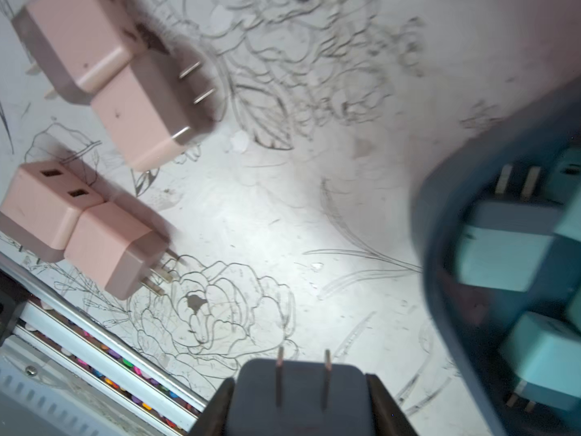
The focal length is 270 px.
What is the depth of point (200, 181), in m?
0.172
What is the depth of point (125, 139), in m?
0.142
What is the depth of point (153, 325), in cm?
21.3
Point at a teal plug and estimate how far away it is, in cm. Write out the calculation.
Position in the image: (556, 362)
Opposite edges: (529, 399), (570, 328)
Size in the image = sqrt((570 - 529)^2 + (399 - 328)^2) = 82 px
True size ≈ 4.8 cm
Distance from the camera = focal length * true size / size in the image = 270 * 4.8 / 82 = 15.8 cm
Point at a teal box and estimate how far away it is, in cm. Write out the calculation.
Position in the image: (505, 239)
Opposite edges: (458, 238), (548, 249)
Size in the image = sqrt((548 - 458)^2 + (249 - 238)^2) = 91 px
True size ≈ 4.4 cm
Distance from the camera = focal length * true size / size in the image = 270 * 4.4 / 91 = 13.1 cm
